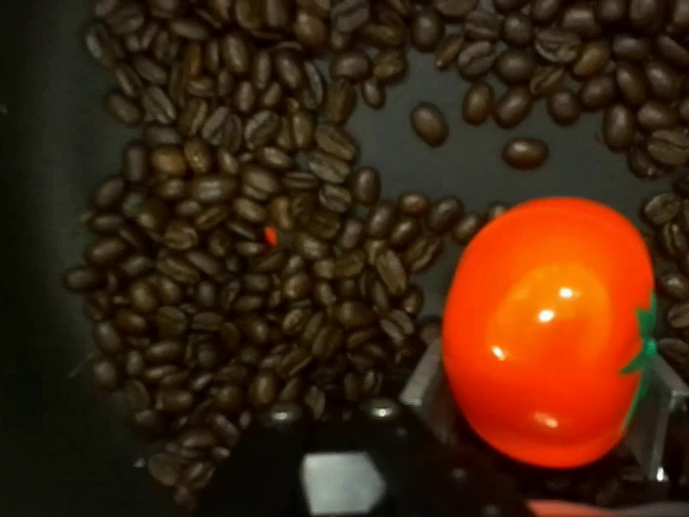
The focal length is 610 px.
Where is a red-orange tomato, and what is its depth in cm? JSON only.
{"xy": [551, 290], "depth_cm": 12.6}
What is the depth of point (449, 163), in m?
0.17
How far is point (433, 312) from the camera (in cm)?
18.5
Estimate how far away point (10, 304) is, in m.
0.17
